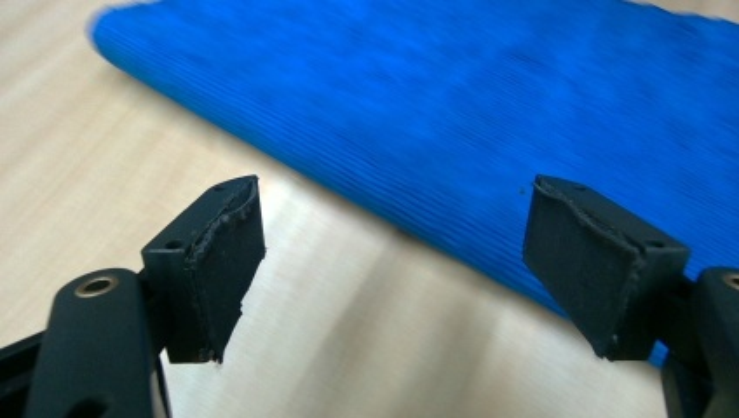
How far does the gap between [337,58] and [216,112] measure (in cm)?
6.0

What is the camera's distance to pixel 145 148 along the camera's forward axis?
173mm

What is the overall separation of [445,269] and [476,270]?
11 millimetres

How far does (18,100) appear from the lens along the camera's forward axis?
0.197 metres

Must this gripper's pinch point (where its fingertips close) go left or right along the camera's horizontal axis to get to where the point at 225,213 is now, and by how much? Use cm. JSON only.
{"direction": "left", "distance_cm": 3.7}

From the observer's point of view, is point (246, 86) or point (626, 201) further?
point (246, 86)

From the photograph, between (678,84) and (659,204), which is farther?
(678,84)

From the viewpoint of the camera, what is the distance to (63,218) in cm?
16.1

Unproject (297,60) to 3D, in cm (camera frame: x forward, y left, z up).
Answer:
(17.7, 3.4, 7.0)

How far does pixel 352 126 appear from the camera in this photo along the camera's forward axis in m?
0.155

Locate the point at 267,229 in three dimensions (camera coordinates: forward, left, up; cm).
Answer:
(14.9, 4.0, -0.8)

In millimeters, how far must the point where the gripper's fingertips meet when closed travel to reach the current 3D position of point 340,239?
43

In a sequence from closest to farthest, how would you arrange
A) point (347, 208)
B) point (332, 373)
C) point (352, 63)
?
1. point (332, 373)
2. point (347, 208)
3. point (352, 63)

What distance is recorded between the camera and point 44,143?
0.181m

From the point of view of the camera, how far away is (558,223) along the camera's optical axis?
0.265 feet

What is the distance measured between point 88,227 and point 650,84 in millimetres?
248

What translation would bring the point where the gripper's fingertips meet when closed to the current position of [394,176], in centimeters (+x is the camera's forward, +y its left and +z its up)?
(3.5, -0.5, 0.8)

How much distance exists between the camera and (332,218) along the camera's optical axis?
0.149 meters

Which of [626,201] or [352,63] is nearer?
[626,201]

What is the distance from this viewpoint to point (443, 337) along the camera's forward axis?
12.5cm

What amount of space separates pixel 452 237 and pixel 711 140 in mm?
113

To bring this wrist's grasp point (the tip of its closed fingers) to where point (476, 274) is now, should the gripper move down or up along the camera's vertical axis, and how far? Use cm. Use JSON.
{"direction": "down", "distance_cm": 2.8}

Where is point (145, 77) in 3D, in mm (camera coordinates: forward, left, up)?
(178, 106, 63)

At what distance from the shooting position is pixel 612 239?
69mm

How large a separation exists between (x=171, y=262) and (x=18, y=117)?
0.639 feet

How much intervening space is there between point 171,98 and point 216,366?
125 millimetres

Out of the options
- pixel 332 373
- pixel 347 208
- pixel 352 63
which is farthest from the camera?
pixel 352 63
